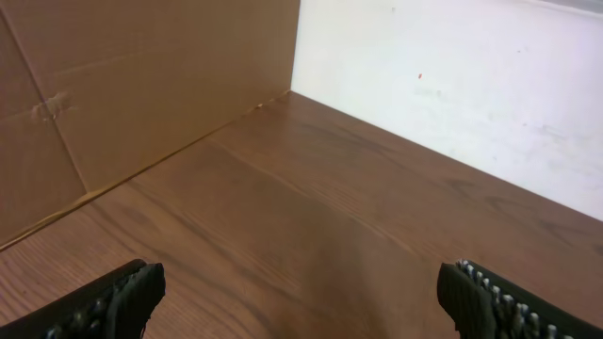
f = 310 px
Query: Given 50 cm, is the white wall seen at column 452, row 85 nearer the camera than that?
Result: nope
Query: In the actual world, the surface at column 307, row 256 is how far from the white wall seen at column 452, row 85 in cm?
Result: 50.2 cm
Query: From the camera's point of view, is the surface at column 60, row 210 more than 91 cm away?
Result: nope
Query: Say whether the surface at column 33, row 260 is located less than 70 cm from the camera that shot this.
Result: yep
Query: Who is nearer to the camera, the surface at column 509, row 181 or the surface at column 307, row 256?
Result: the surface at column 307, row 256
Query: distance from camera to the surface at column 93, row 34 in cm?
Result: 41.5 cm
